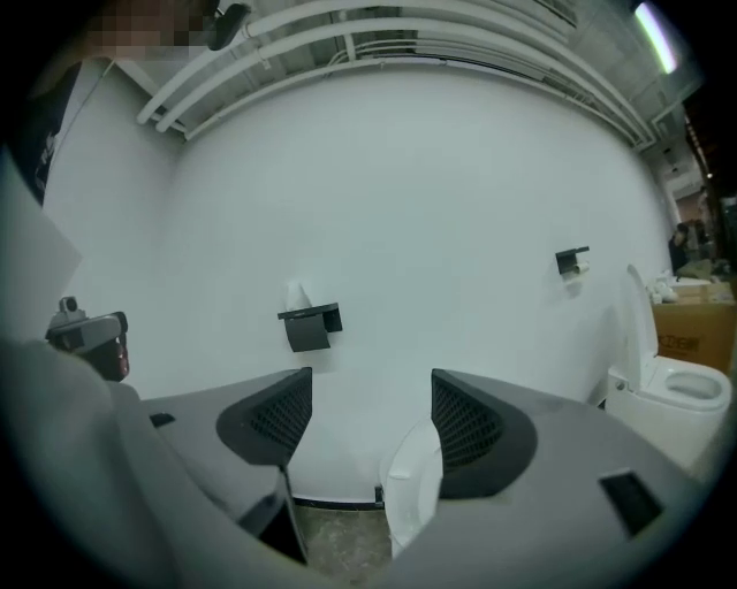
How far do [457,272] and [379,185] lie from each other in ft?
1.55

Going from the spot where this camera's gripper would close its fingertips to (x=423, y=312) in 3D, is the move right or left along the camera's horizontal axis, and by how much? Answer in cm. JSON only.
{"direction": "right", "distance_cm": 19.8}

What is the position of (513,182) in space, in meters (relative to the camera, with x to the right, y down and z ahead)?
(0.692, -0.527, 0.622)

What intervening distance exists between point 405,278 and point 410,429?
0.61 meters

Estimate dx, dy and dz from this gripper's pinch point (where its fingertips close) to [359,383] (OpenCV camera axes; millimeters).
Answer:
(-35, 301, 503)

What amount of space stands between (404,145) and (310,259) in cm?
68.7

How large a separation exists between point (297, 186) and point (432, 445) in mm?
1298

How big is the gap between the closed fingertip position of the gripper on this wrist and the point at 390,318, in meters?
0.52

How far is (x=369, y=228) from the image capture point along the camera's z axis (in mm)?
649

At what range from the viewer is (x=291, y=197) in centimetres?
68.3

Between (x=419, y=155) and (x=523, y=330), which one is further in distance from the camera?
(x=419, y=155)

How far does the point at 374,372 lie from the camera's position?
610 mm

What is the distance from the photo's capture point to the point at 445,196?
0.64 metres

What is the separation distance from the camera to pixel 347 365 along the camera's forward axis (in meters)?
0.62

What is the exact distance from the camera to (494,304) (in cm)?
59.9

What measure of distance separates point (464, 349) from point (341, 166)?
3.048 ft

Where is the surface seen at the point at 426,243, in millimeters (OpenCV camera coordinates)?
(212, -179, 632)

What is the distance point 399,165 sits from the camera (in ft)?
2.17

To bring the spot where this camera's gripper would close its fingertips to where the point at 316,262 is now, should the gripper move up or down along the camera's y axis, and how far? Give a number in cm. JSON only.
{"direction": "up", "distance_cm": 16.0}

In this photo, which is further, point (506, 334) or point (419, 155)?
point (419, 155)

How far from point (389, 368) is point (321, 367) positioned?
10.20 inches

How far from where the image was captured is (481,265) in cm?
61.2

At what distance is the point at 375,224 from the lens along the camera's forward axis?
2.128 feet

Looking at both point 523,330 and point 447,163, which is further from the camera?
point 447,163

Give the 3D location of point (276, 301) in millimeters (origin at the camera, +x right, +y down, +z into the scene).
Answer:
(-381, 48, 652)
